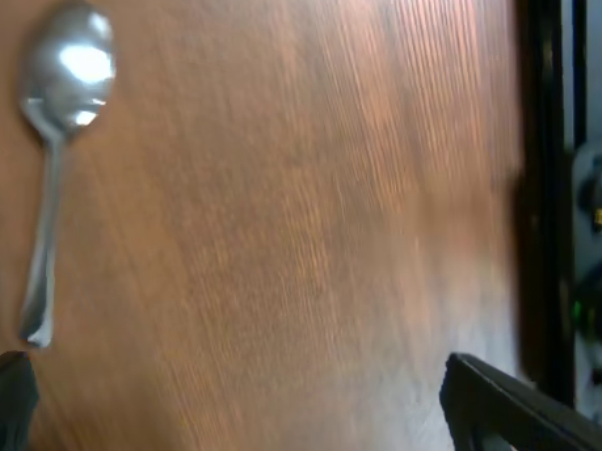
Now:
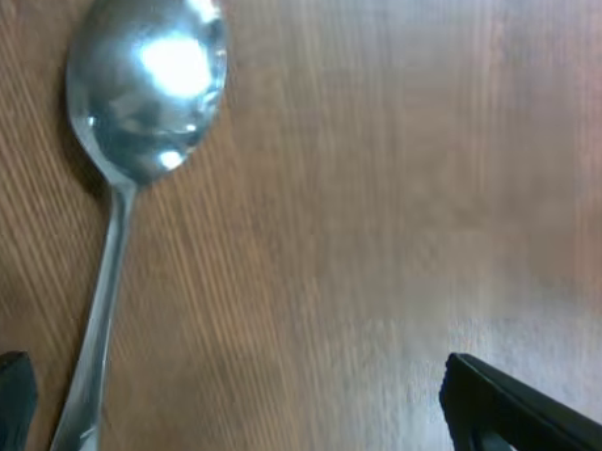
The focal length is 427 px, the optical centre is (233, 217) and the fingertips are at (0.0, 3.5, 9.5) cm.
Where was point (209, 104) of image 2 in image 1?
[106, 86]
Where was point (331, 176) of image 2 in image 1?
[191, 133]
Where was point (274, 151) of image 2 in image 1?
[154, 117]
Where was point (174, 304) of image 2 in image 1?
[96, 219]
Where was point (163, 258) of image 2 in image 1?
[86, 188]
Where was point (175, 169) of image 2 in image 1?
[88, 126]
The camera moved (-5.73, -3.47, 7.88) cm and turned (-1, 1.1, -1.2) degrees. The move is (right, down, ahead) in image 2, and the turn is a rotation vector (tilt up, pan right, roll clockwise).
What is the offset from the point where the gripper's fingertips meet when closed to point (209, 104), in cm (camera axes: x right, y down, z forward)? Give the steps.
In image 1: (106, 86)
Lens distortion: small
With the camera's turn undone = (106, 86) rotated by (1, -1.1, 1.2) degrees = (99, 74)
Disparity in x = 99 - 209 = -110 px
Pixels from centre = 99 - 233 = -134 px
Depth = (focal length * move right - pixels from centre * move ahead) / disparity = (427 * (-5.73) - (-134) * 7.88) / (-110) = (-2446.71 - (-1055.92)) / (-110) = -1390.79 / (-110) = 12.6 cm
Right of the camera = (x - centre x) * depth / focal length = (209 - 233) * 12.6 / 427 = -0.7 cm
Down from the camera = (y - centre y) * depth / focal length = (104 - 217) * 12.6 / 427 = -3.3 cm
Offset = (right, down, depth) - fingertips = (-0.7, -3.3, 12.6) - (0.0, 3.5, 9.5) = (-0.7, -6.8, 3.1) cm
Is that point where the fingertips would close? no
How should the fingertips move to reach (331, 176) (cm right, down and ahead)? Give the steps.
In image 1: (191, 133)
Lens distortion: small
With the camera's turn undone = (191, 133) rotated by (1, -1.1, 1.2) degrees = (184, 124)
Disparity in x = 184 - 331 = -147 px
Pixels from centre = 184 - 233 = -49 px
Depth = (focal length * move right - pixels from centre * move ahead) / disparity = (427 * (-5.73) - (-49) * 7.88) / (-147) = (-2446.71 - (-386.12)) / (-147) = -2060.59 / (-147) = 14.0 cm
Right of the camera = (x - centre x) * depth / focal length = (331 - 233) * 14.0 / 427 = 3.2 cm
Down from the camera = (y - centre y) * depth / focal length = (176 - 217) * 14.0 / 427 = -1.3 cm
Offset = (right, down, depth) - fingertips = (3.2, -1.3, 14.0) - (0.0, 3.5, 9.5) = (3.2, -4.8, 4.5) cm
Is that point where the fingertips would close? no
